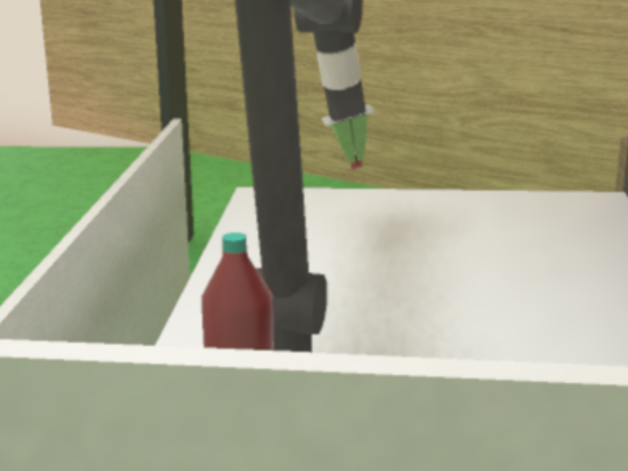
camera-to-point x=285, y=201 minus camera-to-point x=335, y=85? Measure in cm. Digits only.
-38
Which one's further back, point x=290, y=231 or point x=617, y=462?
point x=290, y=231
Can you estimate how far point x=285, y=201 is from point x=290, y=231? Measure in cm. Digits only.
5
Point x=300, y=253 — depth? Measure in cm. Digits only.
132
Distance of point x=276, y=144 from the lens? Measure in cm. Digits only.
122
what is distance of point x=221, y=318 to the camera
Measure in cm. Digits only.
115
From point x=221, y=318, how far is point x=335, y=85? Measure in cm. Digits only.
63
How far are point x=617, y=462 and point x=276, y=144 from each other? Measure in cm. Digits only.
78
